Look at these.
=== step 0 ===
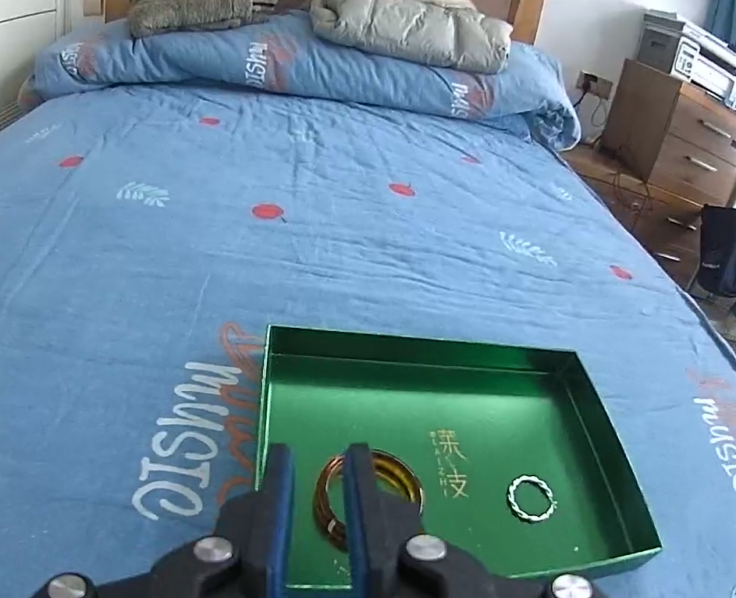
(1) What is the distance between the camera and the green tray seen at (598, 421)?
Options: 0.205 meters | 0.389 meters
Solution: 0.389 meters
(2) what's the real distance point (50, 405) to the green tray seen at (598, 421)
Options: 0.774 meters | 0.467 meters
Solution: 0.467 meters
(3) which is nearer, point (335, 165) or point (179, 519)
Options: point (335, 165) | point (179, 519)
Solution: point (179, 519)
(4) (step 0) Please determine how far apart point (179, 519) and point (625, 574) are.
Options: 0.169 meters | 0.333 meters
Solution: 0.333 meters
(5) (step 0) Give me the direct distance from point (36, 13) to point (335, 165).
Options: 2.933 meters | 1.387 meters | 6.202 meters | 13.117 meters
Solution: 1.387 meters
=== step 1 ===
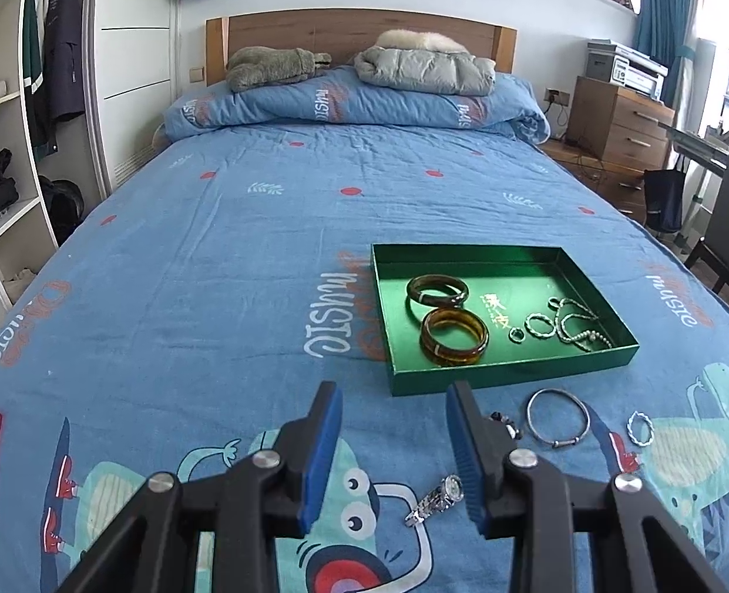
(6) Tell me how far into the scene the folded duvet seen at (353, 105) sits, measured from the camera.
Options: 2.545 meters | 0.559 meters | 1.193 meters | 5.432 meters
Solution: 1.193 meters
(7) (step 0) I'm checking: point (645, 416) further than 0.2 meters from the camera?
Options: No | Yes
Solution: Yes
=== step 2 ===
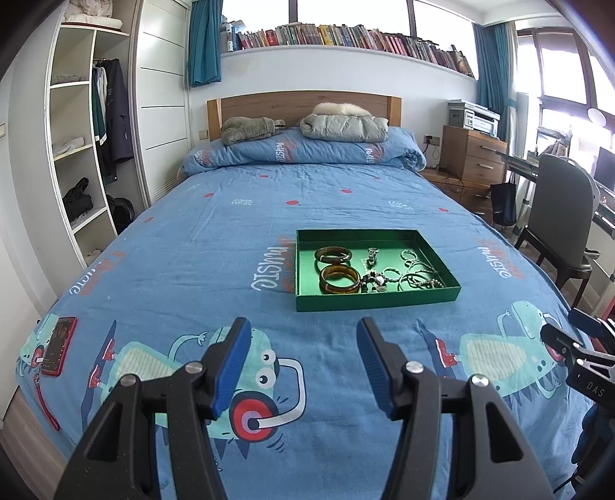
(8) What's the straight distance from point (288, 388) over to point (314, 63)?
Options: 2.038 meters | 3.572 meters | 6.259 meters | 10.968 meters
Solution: 2.038 meters
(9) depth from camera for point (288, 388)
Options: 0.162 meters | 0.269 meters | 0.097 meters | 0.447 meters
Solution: 0.269 meters
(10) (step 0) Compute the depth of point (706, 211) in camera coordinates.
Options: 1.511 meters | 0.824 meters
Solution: 1.511 meters
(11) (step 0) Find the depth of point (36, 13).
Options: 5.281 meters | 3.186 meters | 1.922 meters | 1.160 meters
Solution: 1.160 meters
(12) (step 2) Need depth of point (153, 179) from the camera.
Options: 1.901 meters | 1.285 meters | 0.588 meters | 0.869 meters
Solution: 1.285 meters
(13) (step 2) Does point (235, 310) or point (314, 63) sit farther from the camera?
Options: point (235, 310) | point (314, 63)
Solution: point (314, 63)
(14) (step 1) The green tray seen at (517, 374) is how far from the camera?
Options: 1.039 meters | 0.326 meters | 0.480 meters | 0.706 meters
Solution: 0.326 meters
